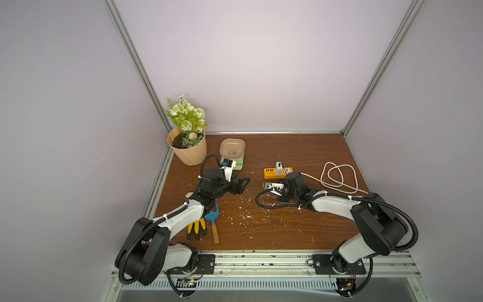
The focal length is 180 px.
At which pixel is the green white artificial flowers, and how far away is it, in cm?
(190, 120), 91.8 cm
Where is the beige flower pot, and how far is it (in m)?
(190, 146), 0.921 m
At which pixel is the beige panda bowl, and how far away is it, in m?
(230, 148), 1.103 m
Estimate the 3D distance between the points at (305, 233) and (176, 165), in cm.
78.0
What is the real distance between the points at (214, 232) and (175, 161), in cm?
49.4
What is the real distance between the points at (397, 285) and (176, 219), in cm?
86.8
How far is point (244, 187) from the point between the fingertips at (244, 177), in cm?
7.3
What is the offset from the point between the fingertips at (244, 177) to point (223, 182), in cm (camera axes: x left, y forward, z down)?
8.8, -9.2, 0.5
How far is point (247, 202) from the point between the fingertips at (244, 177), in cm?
15.6
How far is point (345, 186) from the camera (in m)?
0.968
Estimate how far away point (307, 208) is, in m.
0.671
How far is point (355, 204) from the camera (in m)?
0.498
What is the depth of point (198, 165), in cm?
108.2
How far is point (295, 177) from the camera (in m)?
0.708
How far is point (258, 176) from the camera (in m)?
1.016
